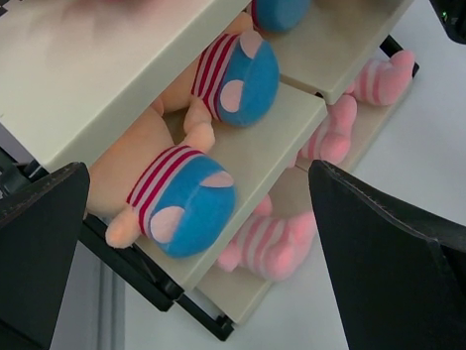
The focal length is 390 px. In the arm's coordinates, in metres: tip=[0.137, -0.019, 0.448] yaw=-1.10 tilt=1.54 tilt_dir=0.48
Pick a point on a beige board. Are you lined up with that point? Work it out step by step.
Beige board: pixel (66, 68)
Where the gripper would land if lowered straight down: (309, 346)
Error right in the image: about -0.079 m
Error up in the image: about 0.082 m
Image right, in the arm's axes = (cos(yaw), sin(yaw)) = (cos(-1.10), sin(-1.10)) = (0.454, -0.891)
Image up, in the arm's axes = (-sin(yaw), cos(yaw)) = (0.891, 0.454)
Move = error right * image right + error up * image up = -0.079 * (0.454, -0.891) + 0.082 * (0.891, 0.454) = (0.037, 0.108) m
Goal = tip + move = (0.137, -0.019) + (0.037, 0.108) = (0.174, 0.089) m
Distance to move = sqrt(0.037^2 + 0.108^2) = 0.114 m
Lined up (within 0.02 m)? 0.114 >= 0.02, so no
